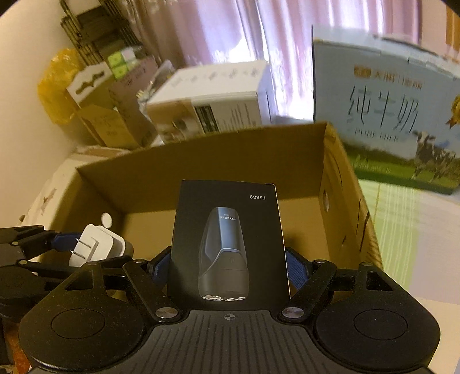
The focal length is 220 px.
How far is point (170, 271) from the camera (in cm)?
10.6
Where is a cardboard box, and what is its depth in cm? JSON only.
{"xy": [390, 96], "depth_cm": 16.1}
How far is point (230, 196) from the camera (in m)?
0.134
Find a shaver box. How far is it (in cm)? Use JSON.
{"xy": [227, 263], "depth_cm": 10.4}
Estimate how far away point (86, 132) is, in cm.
122.6
